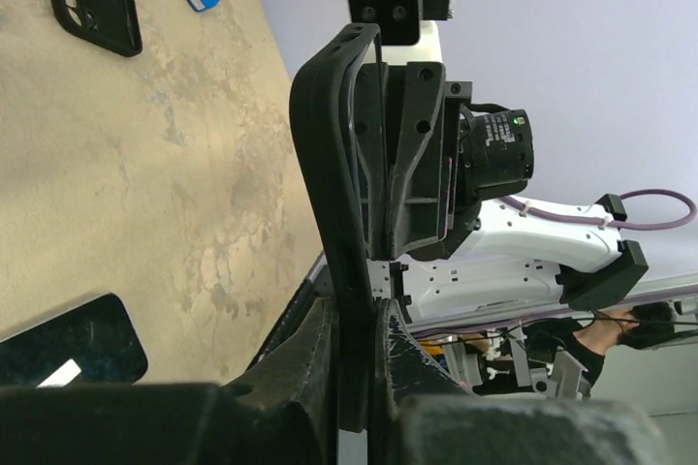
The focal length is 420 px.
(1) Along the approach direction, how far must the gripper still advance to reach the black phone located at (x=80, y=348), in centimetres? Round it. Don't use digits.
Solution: Five centimetres.
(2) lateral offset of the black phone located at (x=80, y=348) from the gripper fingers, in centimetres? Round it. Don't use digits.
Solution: Nineteen centimetres to the left.
